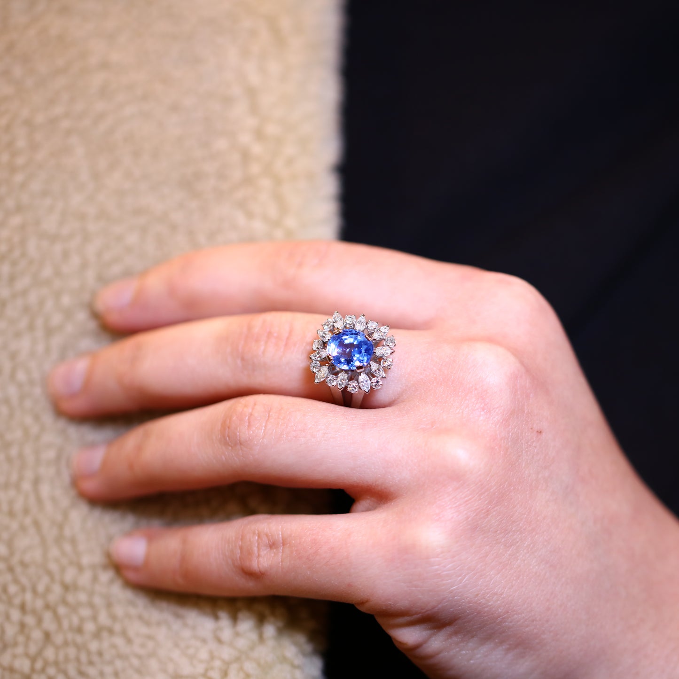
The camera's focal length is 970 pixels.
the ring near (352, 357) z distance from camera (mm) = 194
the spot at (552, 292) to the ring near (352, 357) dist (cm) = 9
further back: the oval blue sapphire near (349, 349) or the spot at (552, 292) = spot at (552, 292)
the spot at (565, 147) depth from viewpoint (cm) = 27
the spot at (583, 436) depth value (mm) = 215
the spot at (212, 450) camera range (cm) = 20
